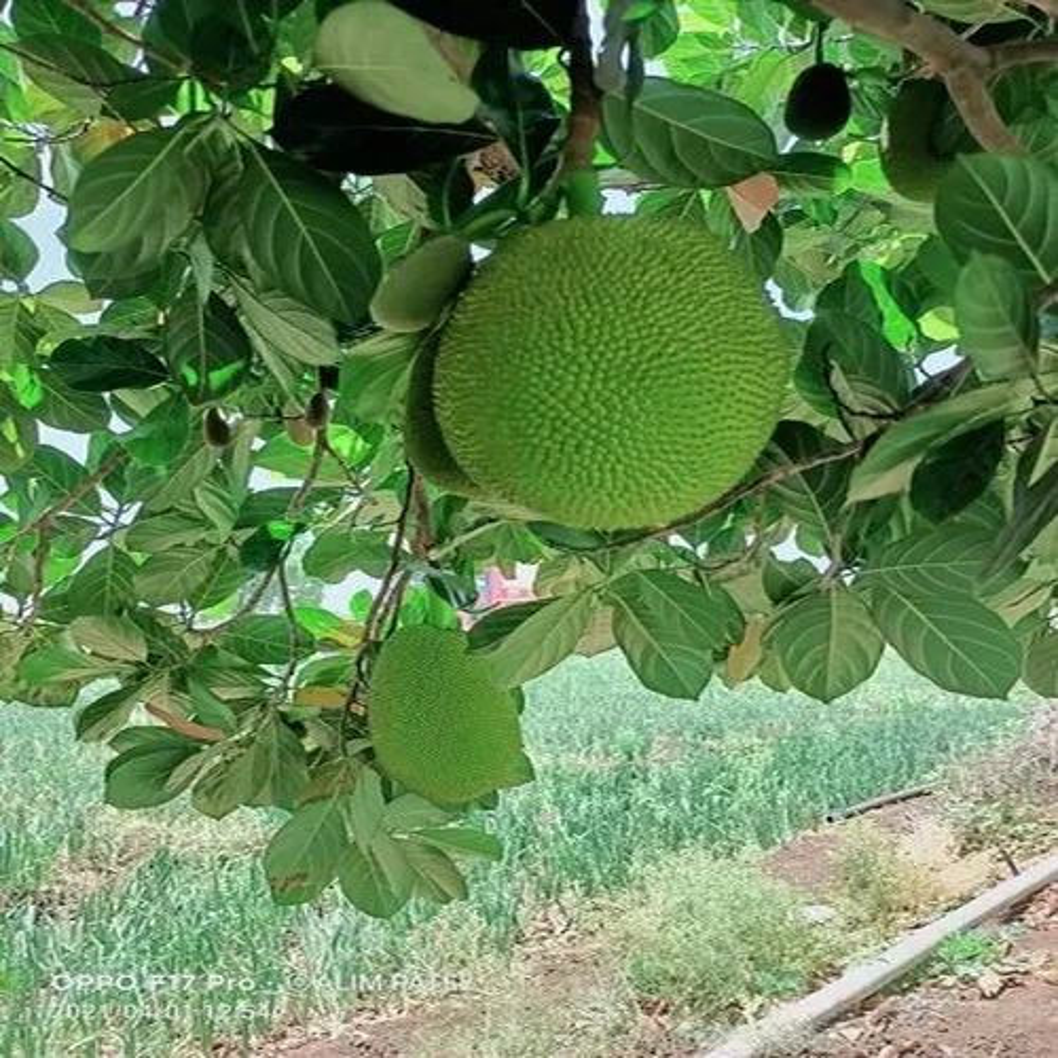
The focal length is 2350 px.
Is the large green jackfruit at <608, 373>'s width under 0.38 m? Yes
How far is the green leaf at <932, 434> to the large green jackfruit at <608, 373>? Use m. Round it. 0.3 m
